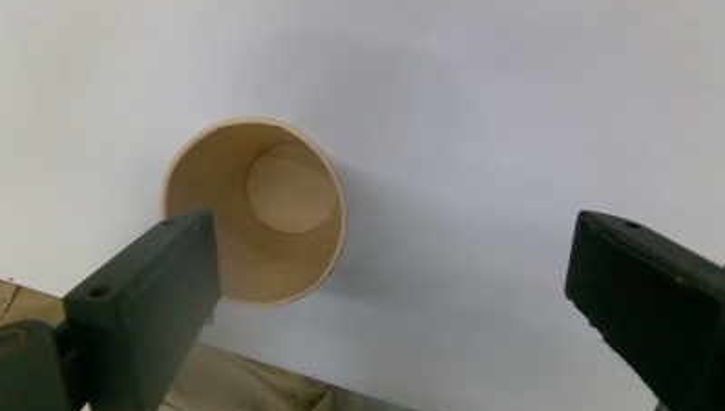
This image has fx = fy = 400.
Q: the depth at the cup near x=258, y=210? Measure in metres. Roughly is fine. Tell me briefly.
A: 0.23 meters, roughly.
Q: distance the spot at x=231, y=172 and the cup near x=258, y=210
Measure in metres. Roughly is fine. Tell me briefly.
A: I'd say 0.03 meters.
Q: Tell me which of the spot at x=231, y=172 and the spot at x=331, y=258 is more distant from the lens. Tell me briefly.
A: That's the spot at x=231, y=172.
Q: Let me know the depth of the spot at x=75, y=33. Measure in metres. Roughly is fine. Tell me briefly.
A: Close to 0.22 meters.
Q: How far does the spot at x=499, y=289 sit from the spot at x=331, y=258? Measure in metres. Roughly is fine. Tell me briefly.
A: Around 0.13 meters, point to point.
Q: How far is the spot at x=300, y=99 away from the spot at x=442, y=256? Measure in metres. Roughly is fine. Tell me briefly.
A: Somewhere around 0.12 meters.
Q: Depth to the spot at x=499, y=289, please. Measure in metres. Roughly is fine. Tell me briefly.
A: Roughly 0.24 meters.
